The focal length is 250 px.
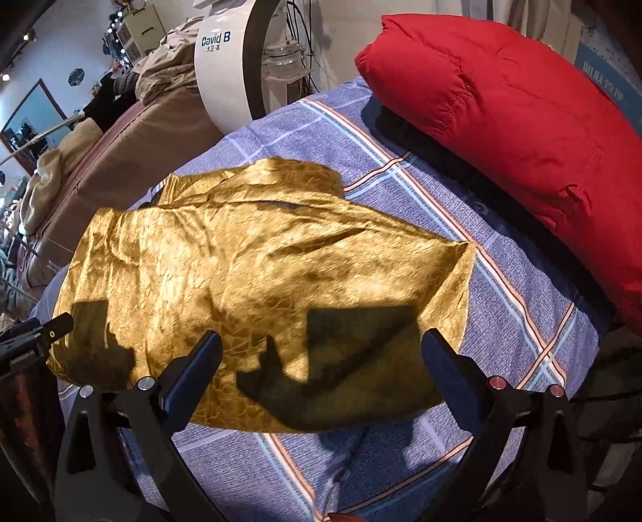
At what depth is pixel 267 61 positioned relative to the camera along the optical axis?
571 millimetres

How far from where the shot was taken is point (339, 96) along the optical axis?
0.376m

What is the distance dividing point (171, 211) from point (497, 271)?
14.14 inches

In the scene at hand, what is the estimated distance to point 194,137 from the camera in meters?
0.980

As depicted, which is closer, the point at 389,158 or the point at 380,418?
the point at 380,418

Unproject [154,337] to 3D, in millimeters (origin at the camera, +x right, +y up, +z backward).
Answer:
(-158, -74, -186)

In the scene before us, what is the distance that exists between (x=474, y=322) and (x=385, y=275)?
129 millimetres

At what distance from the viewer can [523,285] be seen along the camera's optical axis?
210 mm

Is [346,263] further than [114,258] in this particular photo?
No

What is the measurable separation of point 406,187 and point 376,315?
0.190 metres

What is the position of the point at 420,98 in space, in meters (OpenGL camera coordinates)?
(0.102, 0.164, -0.197)

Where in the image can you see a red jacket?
[521,121]

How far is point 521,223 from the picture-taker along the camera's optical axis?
241 millimetres

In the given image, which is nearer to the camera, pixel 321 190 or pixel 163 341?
pixel 163 341

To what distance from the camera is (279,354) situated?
0.178 meters

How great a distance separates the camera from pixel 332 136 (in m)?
0.346

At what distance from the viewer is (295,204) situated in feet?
0.614

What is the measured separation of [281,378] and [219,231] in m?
0.127
